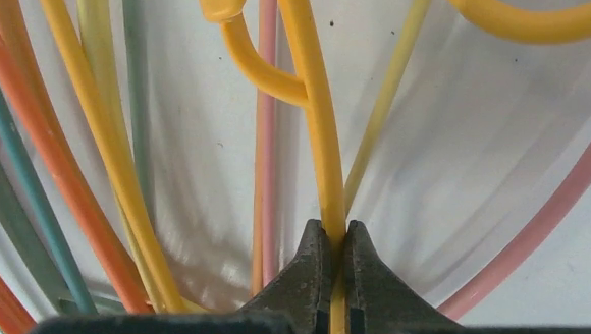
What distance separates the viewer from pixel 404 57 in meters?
0.14

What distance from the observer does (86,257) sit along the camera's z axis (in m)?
0.23

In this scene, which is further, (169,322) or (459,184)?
(459,184)

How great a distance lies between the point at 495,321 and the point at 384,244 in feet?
0.16

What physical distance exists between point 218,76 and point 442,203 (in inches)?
3.71

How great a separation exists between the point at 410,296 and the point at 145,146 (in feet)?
0.48

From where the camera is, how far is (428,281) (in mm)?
159

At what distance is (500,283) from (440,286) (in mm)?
21

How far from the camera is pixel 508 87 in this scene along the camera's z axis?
0.419ft

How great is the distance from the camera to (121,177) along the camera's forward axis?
181 millimetres

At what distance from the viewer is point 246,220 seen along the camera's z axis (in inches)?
7.29

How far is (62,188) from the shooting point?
19.4 cm

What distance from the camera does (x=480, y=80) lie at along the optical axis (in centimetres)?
13.1

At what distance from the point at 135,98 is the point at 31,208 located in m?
0.10

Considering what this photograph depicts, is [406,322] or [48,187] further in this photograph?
[48,187]

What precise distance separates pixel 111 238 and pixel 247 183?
0.07m

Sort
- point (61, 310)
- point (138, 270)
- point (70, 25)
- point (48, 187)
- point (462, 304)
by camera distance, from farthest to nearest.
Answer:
point (61, 310), point (48, 187), point (138, 270), point (70, 25), point (462, 304)

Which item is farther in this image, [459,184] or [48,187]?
[48,187]

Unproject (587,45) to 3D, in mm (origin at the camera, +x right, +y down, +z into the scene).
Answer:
(82, -34, 115)

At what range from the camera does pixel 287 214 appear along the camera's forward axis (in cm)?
17.5

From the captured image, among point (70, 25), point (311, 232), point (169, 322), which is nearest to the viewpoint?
point (169, 322)

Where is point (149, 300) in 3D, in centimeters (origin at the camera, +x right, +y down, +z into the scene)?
(-6.5, 6.1, 20.5)

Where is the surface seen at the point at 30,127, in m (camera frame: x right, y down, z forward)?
(-0.104, -0.015, 0.185)
